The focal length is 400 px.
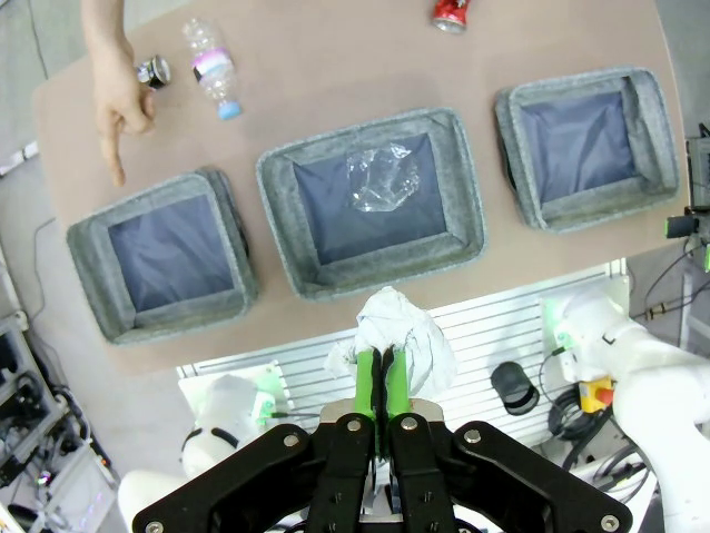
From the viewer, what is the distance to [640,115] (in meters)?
0.512

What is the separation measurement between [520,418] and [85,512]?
2315 millimetres

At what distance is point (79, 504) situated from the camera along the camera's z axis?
62.79 inches

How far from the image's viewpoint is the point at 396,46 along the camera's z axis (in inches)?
21.39

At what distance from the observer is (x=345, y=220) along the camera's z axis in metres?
0.612

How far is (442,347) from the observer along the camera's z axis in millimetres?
157

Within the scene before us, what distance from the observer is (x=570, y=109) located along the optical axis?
55.4 centimetres

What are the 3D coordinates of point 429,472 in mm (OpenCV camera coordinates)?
(18, 49, 87)

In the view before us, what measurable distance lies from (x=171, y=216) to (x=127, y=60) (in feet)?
0.927

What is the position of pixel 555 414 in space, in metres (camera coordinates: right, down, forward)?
(0.503, 0.369, 0.881)

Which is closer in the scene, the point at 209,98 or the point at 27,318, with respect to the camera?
the point at 209,98

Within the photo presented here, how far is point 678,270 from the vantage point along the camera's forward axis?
1565 mm

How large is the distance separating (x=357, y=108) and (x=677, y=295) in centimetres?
198.2

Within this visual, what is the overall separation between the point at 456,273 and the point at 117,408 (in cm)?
190.3

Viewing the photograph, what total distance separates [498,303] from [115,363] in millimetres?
793

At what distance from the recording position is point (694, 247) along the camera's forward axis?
1473 millimetres

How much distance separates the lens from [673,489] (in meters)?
0.369

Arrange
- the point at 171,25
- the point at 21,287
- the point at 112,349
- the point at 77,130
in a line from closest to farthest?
the point at 171,25 < the point at 77,130 < the point at 112,349 < the point at 21,287

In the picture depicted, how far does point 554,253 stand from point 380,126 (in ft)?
1.192

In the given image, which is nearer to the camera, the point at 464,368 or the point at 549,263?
the point at 549,263

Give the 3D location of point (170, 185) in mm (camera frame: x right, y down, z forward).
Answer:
(-264, -117, 533)

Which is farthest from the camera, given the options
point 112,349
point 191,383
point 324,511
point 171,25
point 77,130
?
point 191,383

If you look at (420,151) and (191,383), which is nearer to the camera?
(420,151)
